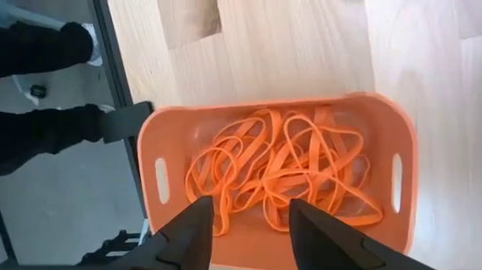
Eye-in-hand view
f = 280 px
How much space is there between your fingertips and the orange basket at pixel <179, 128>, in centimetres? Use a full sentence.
From the end effector fingertips to the orange basket at pixel <179, 128> it is 11.4 centimetres.
